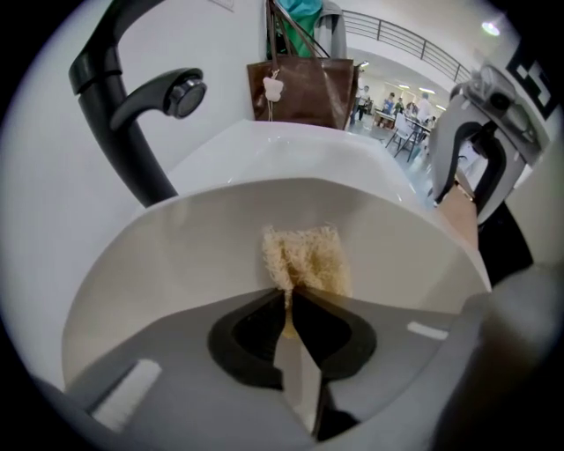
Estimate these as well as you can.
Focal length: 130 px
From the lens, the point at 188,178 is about 0.17 m away.
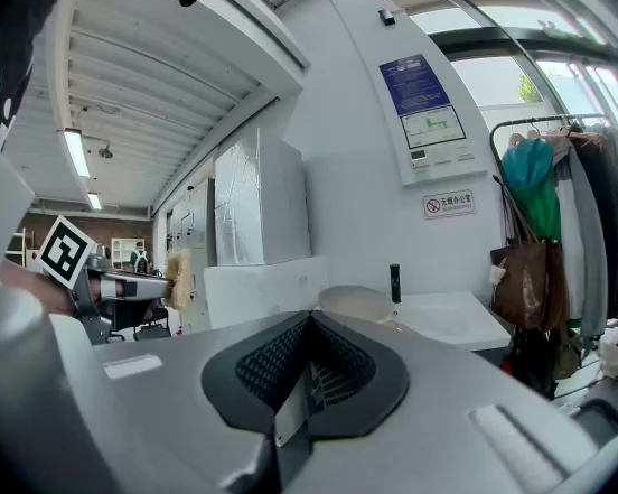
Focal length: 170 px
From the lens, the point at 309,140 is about 1.03 m away.
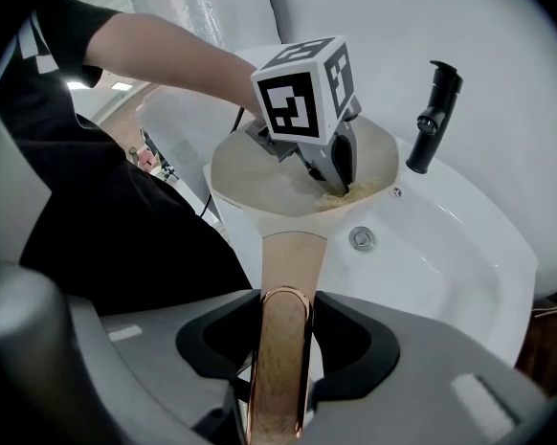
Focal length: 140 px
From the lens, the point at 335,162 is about 0.17 m away.
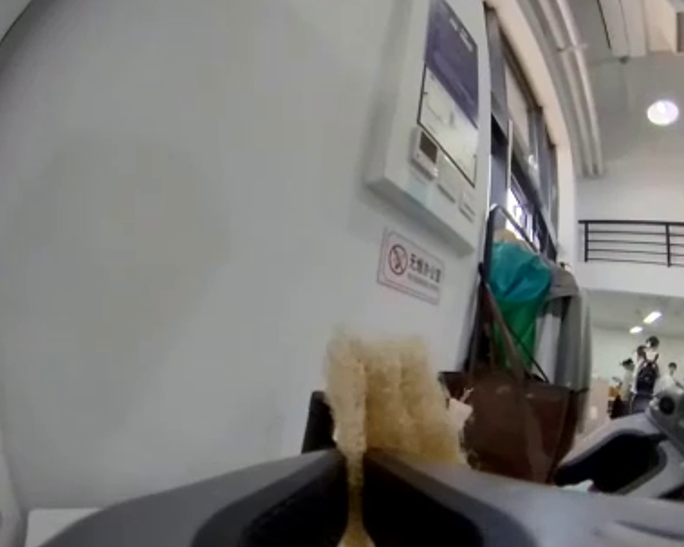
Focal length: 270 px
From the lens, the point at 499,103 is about 1.71 m away.
